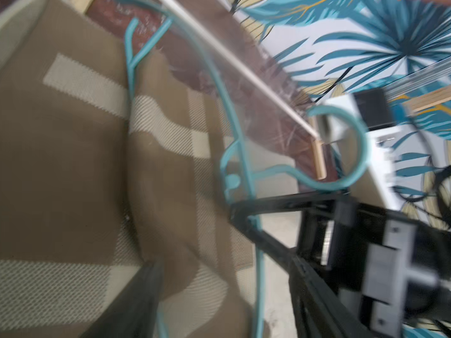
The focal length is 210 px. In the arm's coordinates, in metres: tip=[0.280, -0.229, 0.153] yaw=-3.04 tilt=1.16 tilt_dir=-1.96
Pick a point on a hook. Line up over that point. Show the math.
Hook: at (365, 147)
Where the gripper would land: (119, 266)
Gap right in the picture ≈ 0.083 m
Gap up in the picture ≈ 0.067 m
Picture right, in the arm's axes = (cos(yaw), sin(yaw)) = (cos(-3.04), sin(-3.04)) = (-0.995, -0.101)
Picture up, in the arm's axes = (-sin(yaw), cos(yaw)) = (0.101, -0.995)
Move = gap right * picture right + gap up * picture up = 0.083 * (-0.995, -0.101) + 0.067 * (0.101, -0.995) = (-0.076, -0.075) m
Goal = tip + move = (0.280, -0.229) + (-0.076, -0.075) = (0.204, -0.304) m
Distance to move = sqrt((-0.076)^2 + (-0.075)^2) = 0.107 m
Lined up before moving (within 0.02 m)? 0.107 >= 0.02, so no
